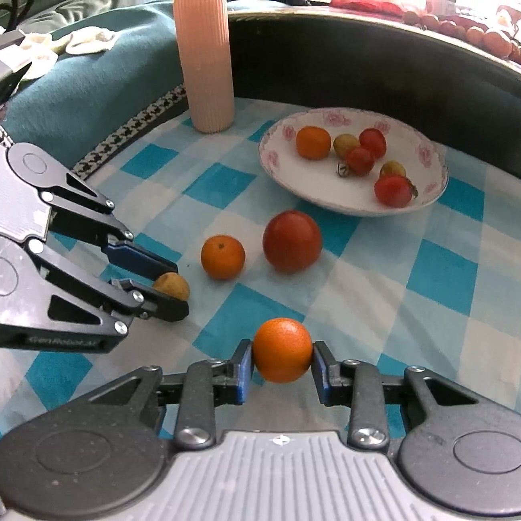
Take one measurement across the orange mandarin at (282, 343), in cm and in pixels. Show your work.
True size ≈ 3.0 cm
Edge pixels: (281, 317), (284, 383)
Size in pixels = √((284 − 281)² + (383 − 317)²) = 66 px
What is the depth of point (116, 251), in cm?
15.9
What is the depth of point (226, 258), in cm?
19.4
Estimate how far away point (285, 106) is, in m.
0.356
